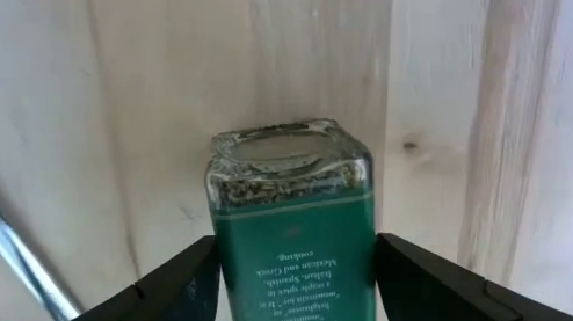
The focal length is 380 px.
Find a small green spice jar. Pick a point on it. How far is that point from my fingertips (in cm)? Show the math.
Where the fingertips would meet: at (306, 254), depth ≈ 10.9 cm
Small green spice jar: at (290, 169), depth ≈ 8.7 cm
Forward = object depth - fingertip depth = 8.7 - 10.9 = -2.2 cm
Right of the fingertips ≈ -0.6 cm
Down from the fingertips ≈ -2.3 cm
Distance = √(forward² + right² + down²) = √((-2.2)² + (-0.6)² + (-2.3)²) = 3.2 cm
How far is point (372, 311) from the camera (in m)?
0.10
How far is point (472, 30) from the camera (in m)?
0.12
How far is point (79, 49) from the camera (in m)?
0.12
